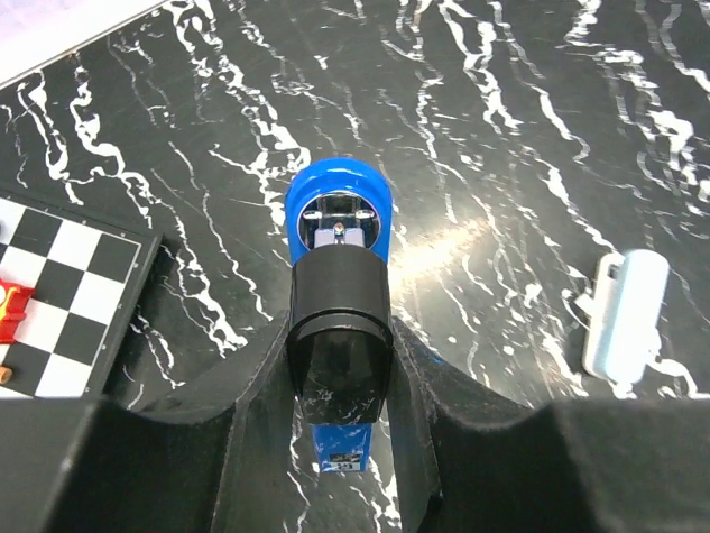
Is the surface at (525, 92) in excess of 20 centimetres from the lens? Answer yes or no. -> yes
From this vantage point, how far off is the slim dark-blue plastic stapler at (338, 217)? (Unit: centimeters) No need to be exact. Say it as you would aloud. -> fourteen centimetres
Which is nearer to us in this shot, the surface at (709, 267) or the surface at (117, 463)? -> the surface at (117, 463)
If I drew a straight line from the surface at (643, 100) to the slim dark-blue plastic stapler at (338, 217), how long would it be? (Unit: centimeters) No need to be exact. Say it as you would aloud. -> forty-one centimetres
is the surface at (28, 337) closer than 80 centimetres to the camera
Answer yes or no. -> yes
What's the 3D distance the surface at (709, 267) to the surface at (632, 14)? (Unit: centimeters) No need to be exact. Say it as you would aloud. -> twenty-five centimetres
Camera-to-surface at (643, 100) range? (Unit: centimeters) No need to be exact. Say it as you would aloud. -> forty-one centimetres
